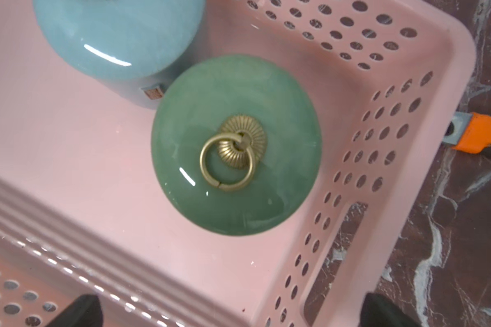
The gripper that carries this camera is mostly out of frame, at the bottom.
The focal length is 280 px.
### How far do you have to raise or lower the gripper, in its own frame, to point straight at the orange-and-black handle at pixel x=487, y=138 in cm? Leave out the unit. Positive means down.
-0.4

### Would a 7 centimeters advance of the TCP along its approach vector fall short of the orange-and-black handle at pixel x=487, y=138? (Y/N)
Y

### In which direction and by how much should the end effector translate sideways to align with the orange-and-black handle at pixel x=487, y=138 in cm? Leave out the unit. Count right as positive.
18.8

